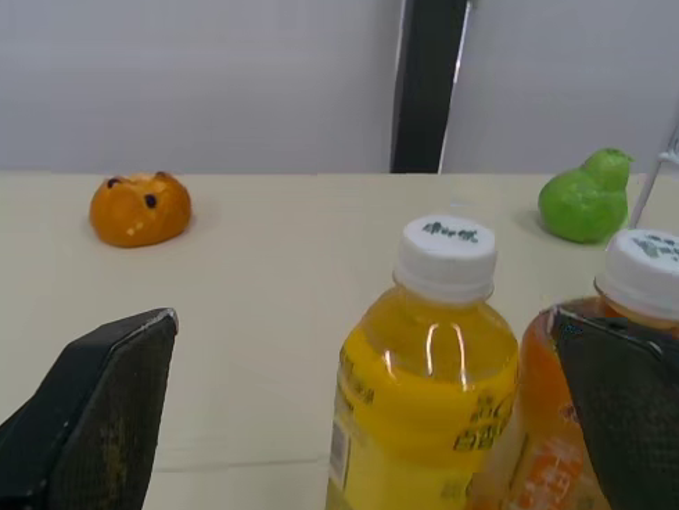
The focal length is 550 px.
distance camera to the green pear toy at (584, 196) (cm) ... 49.0
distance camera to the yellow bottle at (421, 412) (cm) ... 16.6
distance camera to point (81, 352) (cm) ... 7.4
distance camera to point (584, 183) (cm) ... 49.3
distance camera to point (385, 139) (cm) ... 78.4
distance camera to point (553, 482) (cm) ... 18.9
